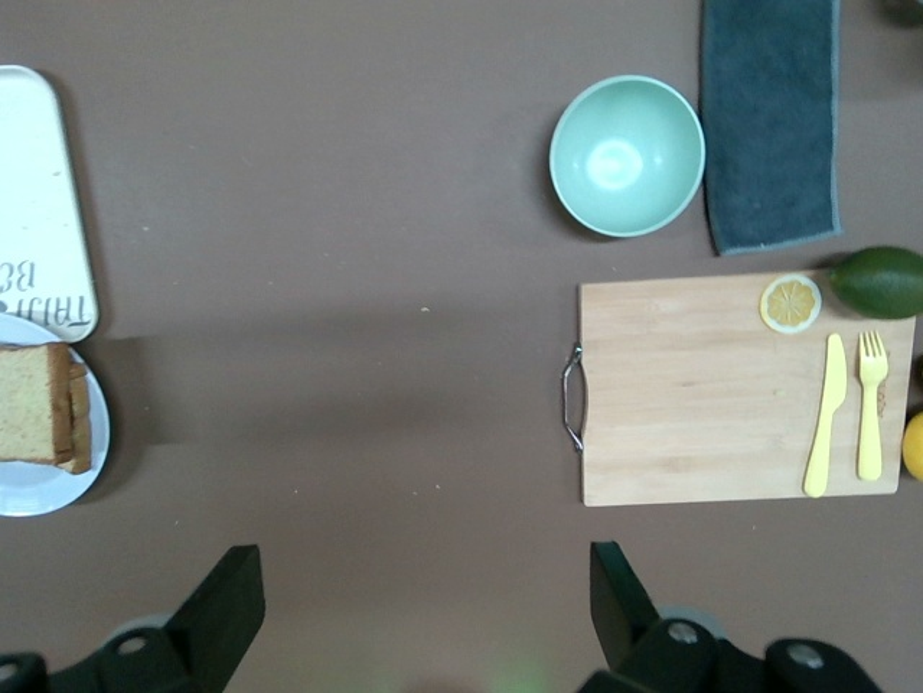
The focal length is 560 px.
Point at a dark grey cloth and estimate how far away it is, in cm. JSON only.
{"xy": [770, 51], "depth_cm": 50.3}
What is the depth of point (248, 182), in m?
0.544
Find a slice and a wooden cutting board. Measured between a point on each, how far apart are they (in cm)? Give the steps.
Slice: at (33, 371), depth ≈ 52.0 cm
Wooden cutting board: at (703, 397), depth ≈ 56.7 cm
Gap across the image ≈ 64.9 cm
Depth gap = 56.7 − 52.0 = 4.7 cm
Distance = √(gap across the image² + depth gap²) = √(64.9² + 4.7²) = 65.1 cm
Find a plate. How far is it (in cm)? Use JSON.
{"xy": [33, 490], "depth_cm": 58.9}
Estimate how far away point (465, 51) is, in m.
0.515
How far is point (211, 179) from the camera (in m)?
0.544
